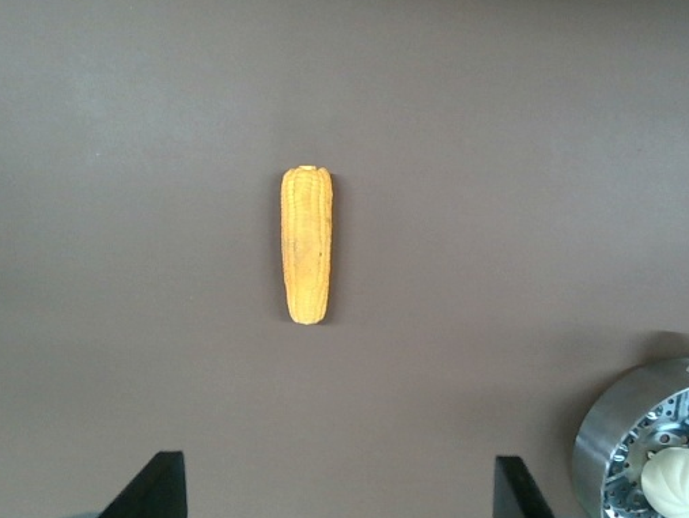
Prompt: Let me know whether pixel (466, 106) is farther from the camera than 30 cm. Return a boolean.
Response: true

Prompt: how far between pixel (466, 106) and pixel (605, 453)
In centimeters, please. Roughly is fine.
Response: roughly 38 cm

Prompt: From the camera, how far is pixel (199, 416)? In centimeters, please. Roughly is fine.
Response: Around 59 cm.

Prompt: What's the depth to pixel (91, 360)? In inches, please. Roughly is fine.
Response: Roughly 23 in from the viewpoint.

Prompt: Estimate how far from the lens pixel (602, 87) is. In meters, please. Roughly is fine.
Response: Roughly 0.53 m.

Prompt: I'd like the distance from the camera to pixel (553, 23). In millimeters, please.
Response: I'd say 526 mm.

